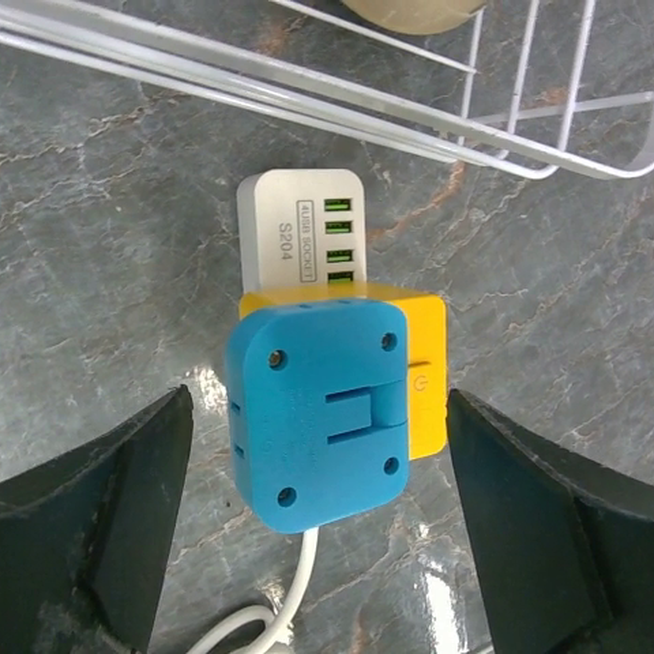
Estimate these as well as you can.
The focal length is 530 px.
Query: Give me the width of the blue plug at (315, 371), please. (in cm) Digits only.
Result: 5
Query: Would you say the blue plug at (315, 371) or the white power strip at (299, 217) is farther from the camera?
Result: white power strip
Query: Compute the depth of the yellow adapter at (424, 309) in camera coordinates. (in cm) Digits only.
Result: 18
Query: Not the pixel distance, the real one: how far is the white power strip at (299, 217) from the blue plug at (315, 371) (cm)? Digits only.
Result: 9
